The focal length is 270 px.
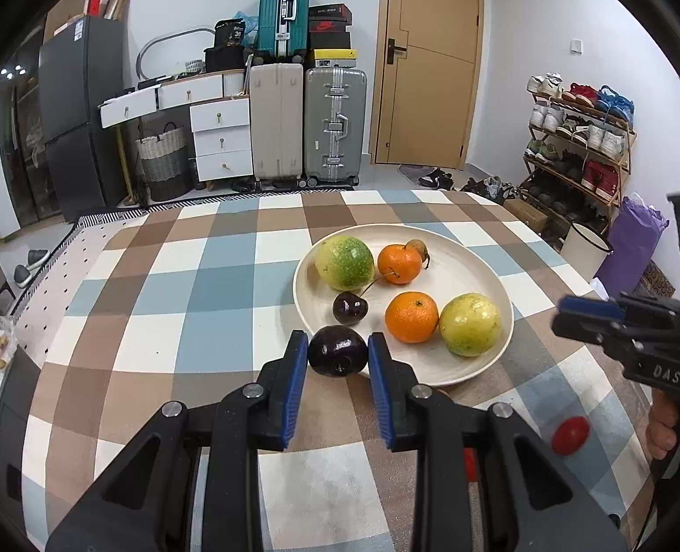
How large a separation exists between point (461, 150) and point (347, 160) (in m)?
1.366

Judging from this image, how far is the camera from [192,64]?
1.201m

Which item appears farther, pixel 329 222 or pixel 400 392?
pixel 329 222

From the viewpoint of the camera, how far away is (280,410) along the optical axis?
7.1 centimetres

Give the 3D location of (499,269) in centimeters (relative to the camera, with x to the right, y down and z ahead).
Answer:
(20.4, -0.7, 30.5)

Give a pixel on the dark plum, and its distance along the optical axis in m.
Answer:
[338, 352], 0.115 m

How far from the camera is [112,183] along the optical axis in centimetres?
129.6

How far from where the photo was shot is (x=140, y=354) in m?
0.174

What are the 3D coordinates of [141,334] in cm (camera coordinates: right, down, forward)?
(-17.5, 5.3, 18.9)

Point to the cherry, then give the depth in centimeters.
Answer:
(350,308), 20.9 centimeters

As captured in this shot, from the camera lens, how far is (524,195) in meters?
1.402

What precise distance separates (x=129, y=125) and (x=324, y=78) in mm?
1347

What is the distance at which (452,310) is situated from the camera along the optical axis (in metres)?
0.187

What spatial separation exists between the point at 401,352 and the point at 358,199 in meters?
0.297

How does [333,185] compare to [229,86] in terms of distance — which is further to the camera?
[333,185]

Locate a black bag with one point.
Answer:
(232, 35)

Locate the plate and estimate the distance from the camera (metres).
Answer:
(474, 260), 0.269 metres

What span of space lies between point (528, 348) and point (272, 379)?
24.2cm

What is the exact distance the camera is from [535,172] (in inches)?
52.98

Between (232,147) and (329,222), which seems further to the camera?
(232,147)

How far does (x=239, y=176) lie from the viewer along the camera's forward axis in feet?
4.980
